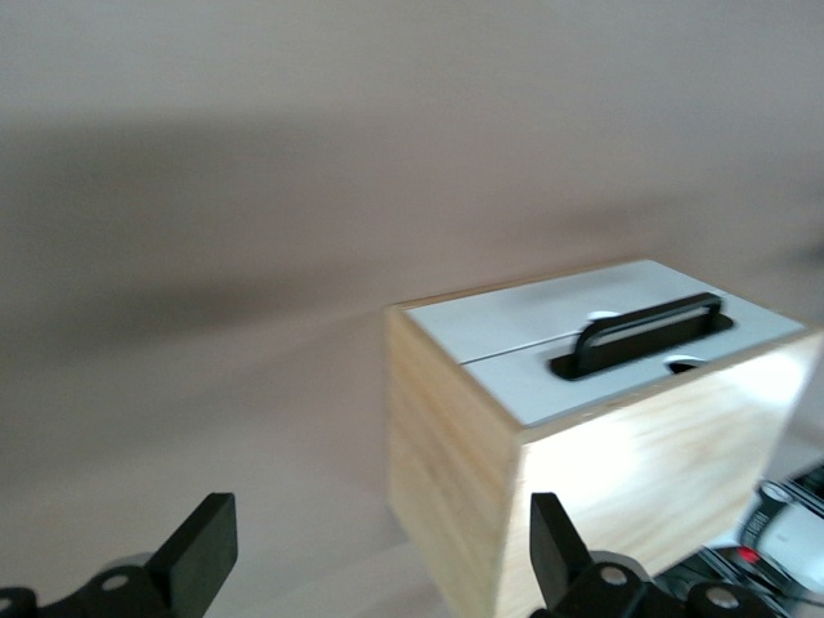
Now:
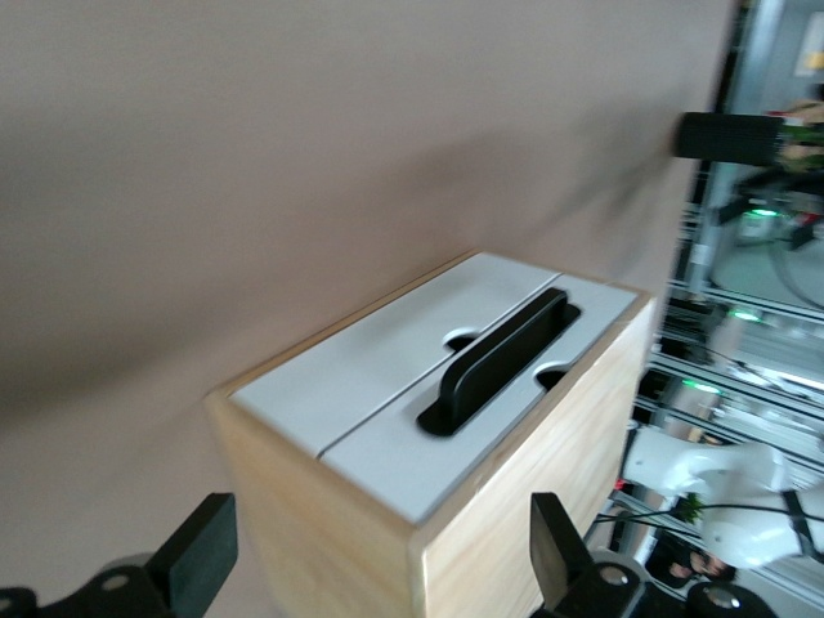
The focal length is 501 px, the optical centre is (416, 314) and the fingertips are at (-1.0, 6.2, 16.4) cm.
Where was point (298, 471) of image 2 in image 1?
[443, 370]
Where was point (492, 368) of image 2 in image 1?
[626, 344]
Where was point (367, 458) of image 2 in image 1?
[499, 376]
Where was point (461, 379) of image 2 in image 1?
[592, 338]
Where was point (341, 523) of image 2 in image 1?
[466, 417]
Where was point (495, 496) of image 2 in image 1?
[598, 437]
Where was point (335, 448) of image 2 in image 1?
[475, 363]
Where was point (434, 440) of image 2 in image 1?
[558, 380]
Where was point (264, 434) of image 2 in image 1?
[425, 340]
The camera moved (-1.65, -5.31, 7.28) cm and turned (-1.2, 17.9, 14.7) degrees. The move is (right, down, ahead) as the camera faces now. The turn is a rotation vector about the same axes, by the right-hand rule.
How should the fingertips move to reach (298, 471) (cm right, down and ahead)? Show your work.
Same point in image 1: (443, 370)
Lens distortion: small
With the camera's turn undone = (443, 370) rotated by (1.2, -17.9, -14.7) degrees = (298, 372)
Shift in y = 372 - 471 = -99 px
Pixels from centre = 372 - 314 = 58 px
Depth = (focal length * move down - pixels from centre * move ahead) / shift = (501 * (-5.31) - 58 * 7.28) / (-99) = (-2660.31 - 422.24) / (-99) = -3082.55 / (-99) = 31.1 cm
Right of the camera = (x - centre x) * depth / focal length = (298 - 416) * 31.1 / 501 = -7.3 cm
Down from the camera = (y - centre y) * depth / focal length = (471 - 314) * 31.1 / 501 = 9.7 cm
From the fingertips = (right, down, depth) - fingertips = (-7.3, 9.7, 31.1) - (-1.0, 6.2, 16.4) = (-6.3, 3.5, 14.7) cm
Is that point where the fingertips would close? no
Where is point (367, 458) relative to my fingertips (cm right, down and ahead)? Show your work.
Same point in image 1: (499, 376)
Lens distortion: small
With the camera's turn undone = (499, 376) rotated by (1.2, -17.9, -14.7) degrees = (355, 362)
Shift in y = 362 - 458 = -96 px
Pixels from centre = 362 - 314 = 48 px
Depth = (focal length * move down - pixels from centre * move ahead) / shift = (501 * (-5.31) - 48 * 7.28) / (-96) = (-2660.31 - 349.44) / (-96) = -3009.75 / (-96) = 31.4 cm
Right of the camera = (x - centre x) * depth / focal length = (367 - 416) * 31.4 / 501 = -3.1 cm
Down from the camera = (y - centre y) * depth / focal length = (458 - 314) * 31.4 / 501 = 9.0 cm
From the fingertips = (right, down, depth) - fingertips = (-3.1, 9.0, 31.4) - (-1.0, 6.2, 16.4) = (-2.1, 2.8, 15.0) cm
Is that point where the fingertips would close? no
